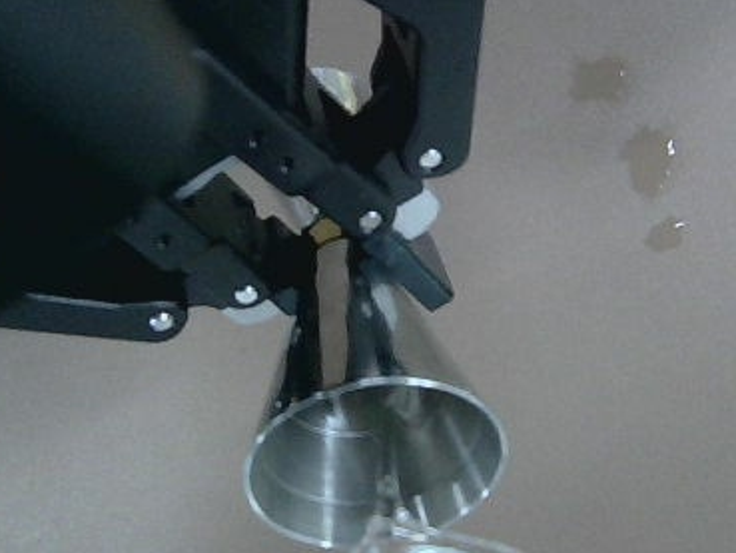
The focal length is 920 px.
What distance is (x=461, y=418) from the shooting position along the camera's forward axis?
0.177 meters

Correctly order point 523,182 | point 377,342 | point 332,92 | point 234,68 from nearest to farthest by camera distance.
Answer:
point 234,68 < point 377,342 < point 332,92 < point 523,182

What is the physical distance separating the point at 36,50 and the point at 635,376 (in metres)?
0.328

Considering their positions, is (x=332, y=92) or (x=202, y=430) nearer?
(x=332, y=92)

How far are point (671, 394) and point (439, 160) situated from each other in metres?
0.215

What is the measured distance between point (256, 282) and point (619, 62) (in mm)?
195

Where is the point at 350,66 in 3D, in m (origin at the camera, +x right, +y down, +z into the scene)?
(-0.007, -0.077, 0.333)

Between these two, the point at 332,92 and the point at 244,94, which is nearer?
the point at 244,94

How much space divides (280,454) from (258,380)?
0.184 m

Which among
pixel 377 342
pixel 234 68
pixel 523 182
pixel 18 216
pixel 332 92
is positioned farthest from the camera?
pixel 523 182

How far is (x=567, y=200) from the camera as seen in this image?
34.1cm

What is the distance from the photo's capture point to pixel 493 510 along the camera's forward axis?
0.369 meters

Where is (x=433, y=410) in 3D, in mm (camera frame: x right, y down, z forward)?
(13, 26, 182)

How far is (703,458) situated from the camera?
36.1 centimetres

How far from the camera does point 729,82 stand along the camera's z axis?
0.329 meters

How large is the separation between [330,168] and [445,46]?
32 millimetres

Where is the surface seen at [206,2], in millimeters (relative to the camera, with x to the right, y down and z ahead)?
(-26, -43, 143)

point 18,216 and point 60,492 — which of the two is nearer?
point 18,216

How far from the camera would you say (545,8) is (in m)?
0.326

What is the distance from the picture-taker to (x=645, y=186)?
0.339m

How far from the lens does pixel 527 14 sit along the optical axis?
32.7 cm

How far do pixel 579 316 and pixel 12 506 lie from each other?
236 millimetres

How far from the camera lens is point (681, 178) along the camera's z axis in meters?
0.338
